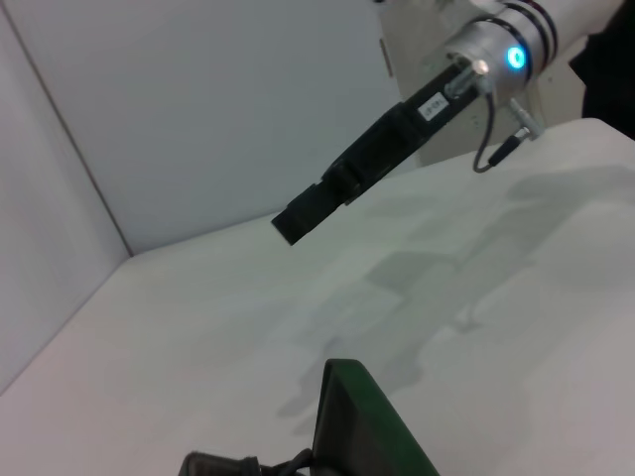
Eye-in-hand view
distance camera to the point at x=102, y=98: 69 centimeters
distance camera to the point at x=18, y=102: 63 centimeters
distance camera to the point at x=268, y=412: 37 centimeters
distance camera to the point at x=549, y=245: 43 centimeters
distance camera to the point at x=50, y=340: 59 centimeters
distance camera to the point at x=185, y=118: 70 centimeters
